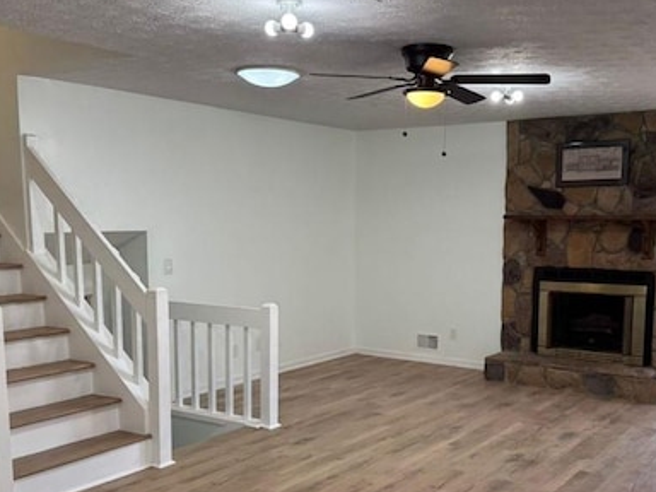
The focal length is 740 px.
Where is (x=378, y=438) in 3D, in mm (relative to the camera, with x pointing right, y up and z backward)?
(343, -1305, -4898)

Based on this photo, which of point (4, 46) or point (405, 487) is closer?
point (405, 487)

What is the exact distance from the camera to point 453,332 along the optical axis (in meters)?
7.34

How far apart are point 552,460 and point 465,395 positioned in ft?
5.61

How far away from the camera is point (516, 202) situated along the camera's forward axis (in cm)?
689

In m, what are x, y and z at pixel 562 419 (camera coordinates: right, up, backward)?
(1.75, -1.29, -5.30)

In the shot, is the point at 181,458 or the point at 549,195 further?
the point at 549,195

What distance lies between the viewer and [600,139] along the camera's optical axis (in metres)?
6.37

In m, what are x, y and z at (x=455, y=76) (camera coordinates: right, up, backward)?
(0.74, 0.98, -4.32)

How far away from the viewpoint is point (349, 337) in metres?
8.02

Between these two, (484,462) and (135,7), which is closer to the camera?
(135,7)

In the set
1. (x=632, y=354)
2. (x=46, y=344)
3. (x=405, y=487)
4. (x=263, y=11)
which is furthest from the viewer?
(x=632, y=354)

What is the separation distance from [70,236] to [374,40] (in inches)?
114

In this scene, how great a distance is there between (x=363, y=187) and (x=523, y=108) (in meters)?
2.30

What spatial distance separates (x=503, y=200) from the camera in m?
6.99

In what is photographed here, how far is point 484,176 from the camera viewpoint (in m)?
7.11

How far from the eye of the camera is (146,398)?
447cm

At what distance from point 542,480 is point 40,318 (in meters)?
3.32

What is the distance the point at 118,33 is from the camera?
386cm

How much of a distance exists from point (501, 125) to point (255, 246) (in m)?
2.57

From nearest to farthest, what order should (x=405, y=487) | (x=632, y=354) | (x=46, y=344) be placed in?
(x=405, y=487) < (x=46, y=344) < (x=632, y=354)

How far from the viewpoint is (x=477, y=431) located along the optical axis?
5023mm

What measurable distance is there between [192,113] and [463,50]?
2794mm
